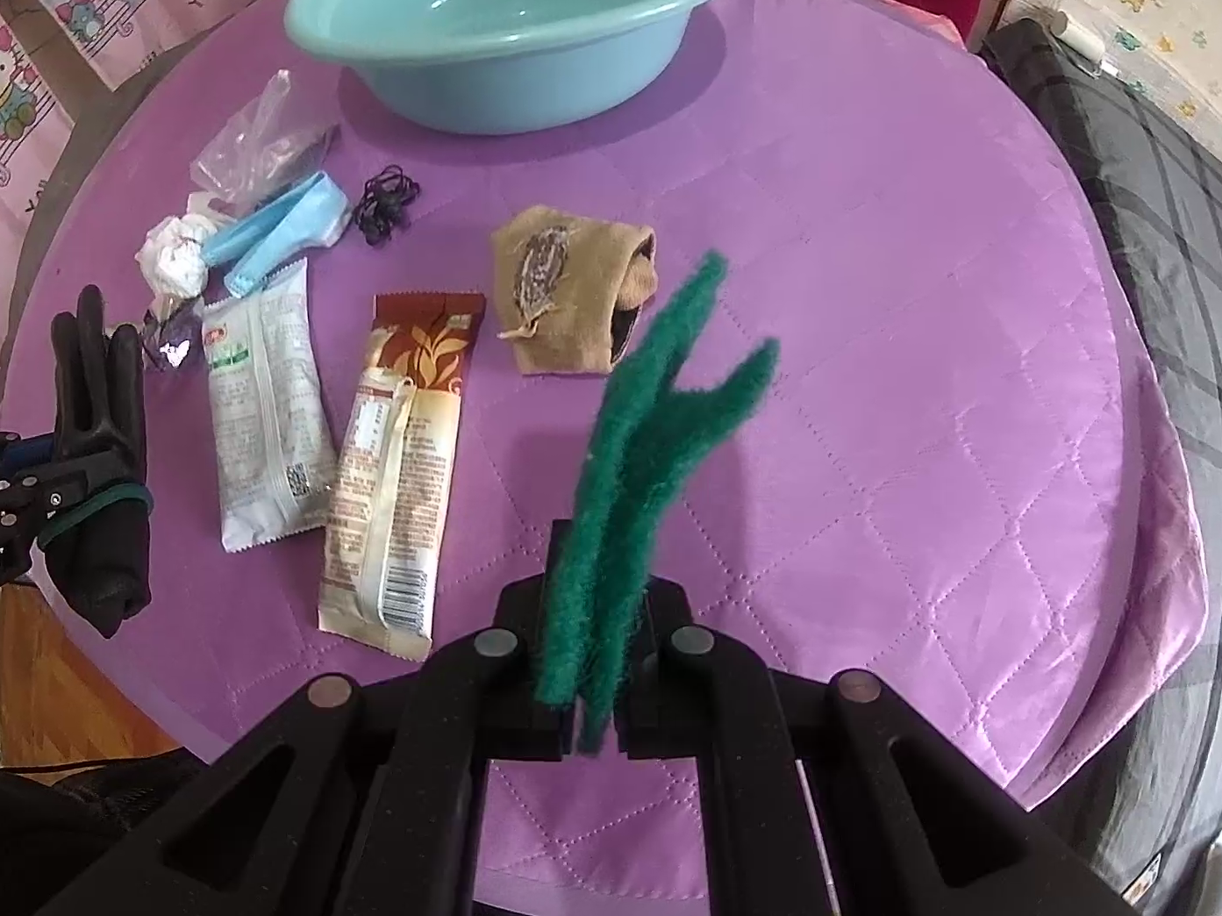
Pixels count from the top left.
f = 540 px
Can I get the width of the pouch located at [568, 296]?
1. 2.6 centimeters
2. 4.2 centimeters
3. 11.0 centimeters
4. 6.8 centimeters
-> 4.
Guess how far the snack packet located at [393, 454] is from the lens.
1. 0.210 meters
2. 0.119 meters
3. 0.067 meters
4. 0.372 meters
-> 1.
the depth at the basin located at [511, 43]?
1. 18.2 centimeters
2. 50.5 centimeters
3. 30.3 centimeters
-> 1.
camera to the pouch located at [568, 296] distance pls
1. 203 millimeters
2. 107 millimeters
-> 1.
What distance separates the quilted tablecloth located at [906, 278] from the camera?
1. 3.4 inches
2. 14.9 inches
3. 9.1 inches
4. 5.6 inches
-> 3.
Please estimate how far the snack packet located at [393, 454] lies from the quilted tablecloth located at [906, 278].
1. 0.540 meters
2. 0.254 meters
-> 2.
